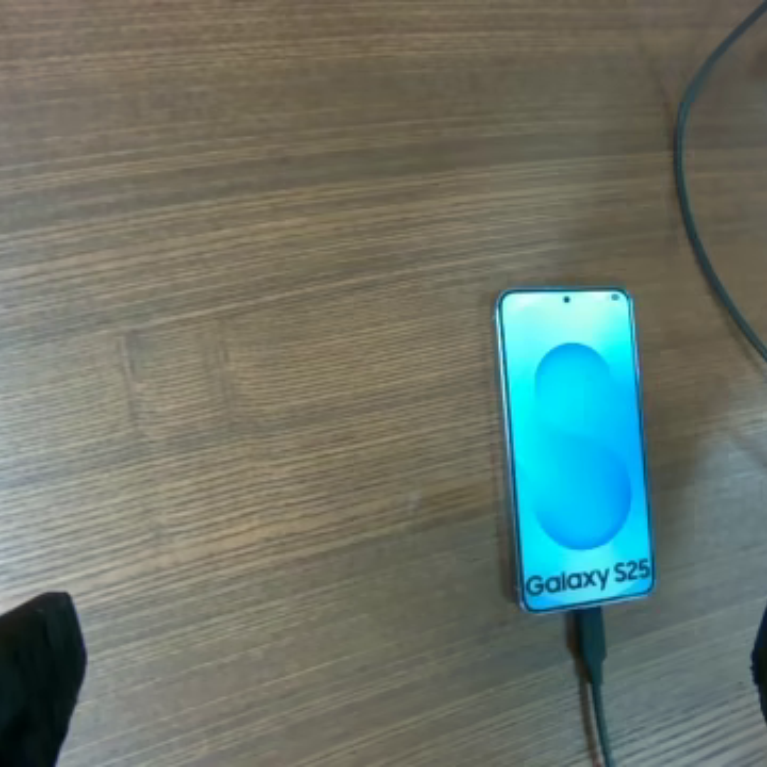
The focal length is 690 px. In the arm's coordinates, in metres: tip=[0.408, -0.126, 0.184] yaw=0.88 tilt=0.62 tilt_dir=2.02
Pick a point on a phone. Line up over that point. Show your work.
Phone: pixel (565, 329)
Where the gripper would land: (279, 514)
Offset right in the image ≈ 0.128 m
Offset up in the image ≈ 0.085 m
Image right, in the arm's axes = (cos(yaw), sin(yaw)) = (cos(0.88), sin(0.88)) = (0.637, 0.771)
Image up, in the arm's axes = (-sin(yaw), cos(yaw)) = (-0.771, 0.637)
Move = offset right × image right + offset up × image up = 0.128 × (0.637, 0.771) + 0.085 × (-0.771, 0.637) = (0.016, 0.153) m
Target = tip + move = (0.408, -0.126) + (0.016, 0.153) = (0.424, 0.027) m
Distance to move = √(0.016² + 0.153²) = 0.154 m
Lined up to begin with (within 0.02 m)? 0.154 ≥ 0.02, so no
